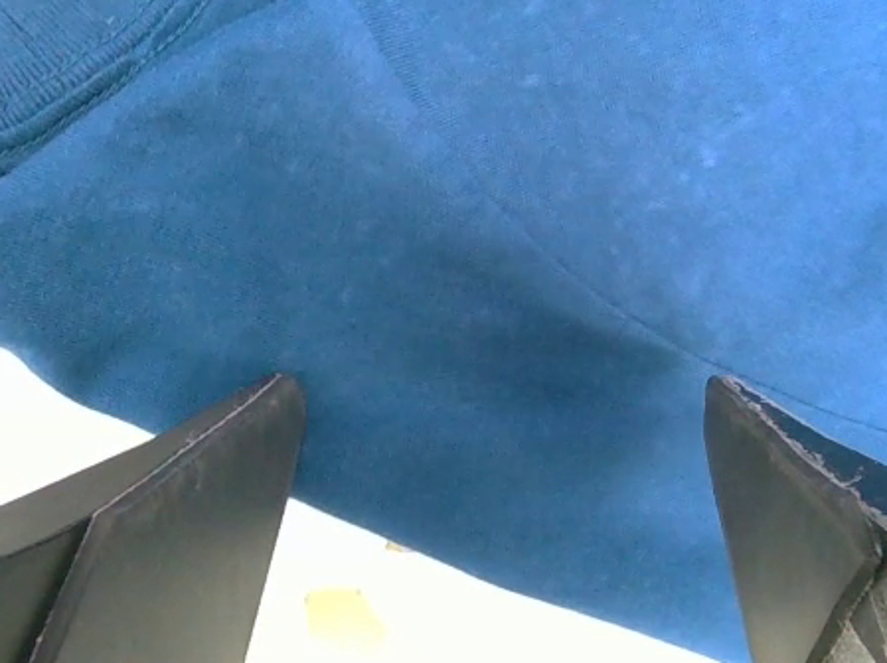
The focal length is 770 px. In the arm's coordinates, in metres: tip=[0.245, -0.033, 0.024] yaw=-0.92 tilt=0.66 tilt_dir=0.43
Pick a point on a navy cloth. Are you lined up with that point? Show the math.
Navy cloth: pixel (486, 111)
Going straight down, the gripper lands at: (494, 378)
Offset right in the image: about -0.001 m
Offset up in the image: about 0.053 m
Image right, in the arm's axes = (cos(yaw), sin(yaw)) = (cos(-0.92), sin(-0.92)) = (0.606, -0.796)
Image up, in the arm's axes = (-sin(yaw), cos(yaw)) = (0.796, 0.606)
Move = offset right * image right + offset up * image up = -0.001 * (0.606, -0.796) + 0.053 * (0.796, 0.606) = (0.042, 0.033) m
Target = tip + move = (0.245, -0.033) + (0.042, 0.033) = (0.287, 0.000) m
Distance to move = sqrt(0.042^2 + 0.033^2) = 0.053 m
Lined up (within 0.02 m)? 0.053 >= 0.02, so no
